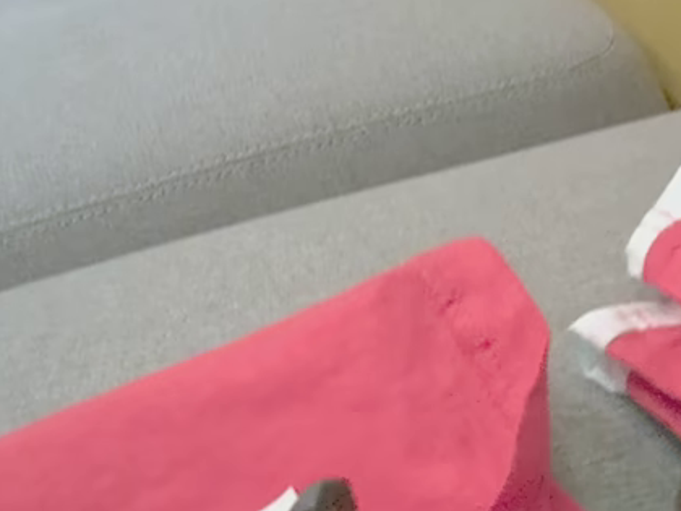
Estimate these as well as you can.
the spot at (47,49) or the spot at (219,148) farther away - The spot at (47,49)
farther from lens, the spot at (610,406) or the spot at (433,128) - The spot at (433,128)
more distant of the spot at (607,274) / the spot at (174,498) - The spot at (607,274)
